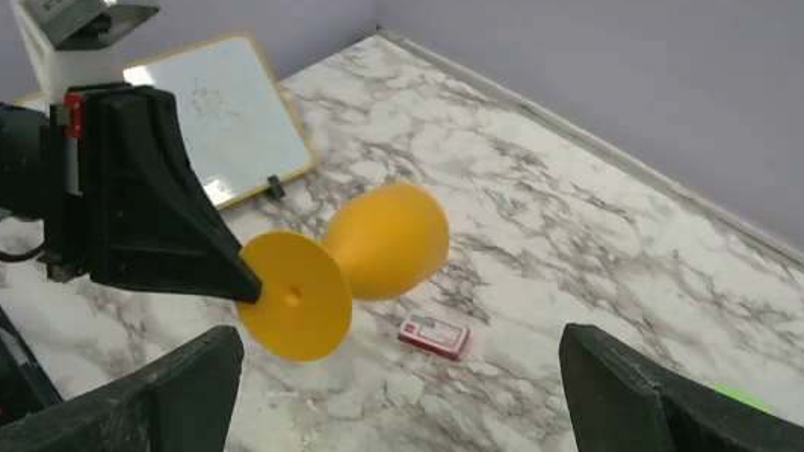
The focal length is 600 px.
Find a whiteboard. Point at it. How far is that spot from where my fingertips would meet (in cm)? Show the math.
Where the fingertips would meet: at (400, 334), depth ~ 14.9 cm
Whiteboard: at (241, 130), depth ~ 76.6 cm
Forward = object depth - fingertip depth = 76.6 - 14.9 = 61.7 cm
Right of the fingertips ~ -23.4 cm
Down from the fingertips ~ -18.7 cm
Straight-line distance = sqrt(forward**2 + right**2 + down**2) = sqrt(61.7**2 + (-23.4)**2 + (-18.7)**2) = 68.6 cm
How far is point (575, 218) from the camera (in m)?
0.77
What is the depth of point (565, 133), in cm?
88.1
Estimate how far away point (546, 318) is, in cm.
66.7
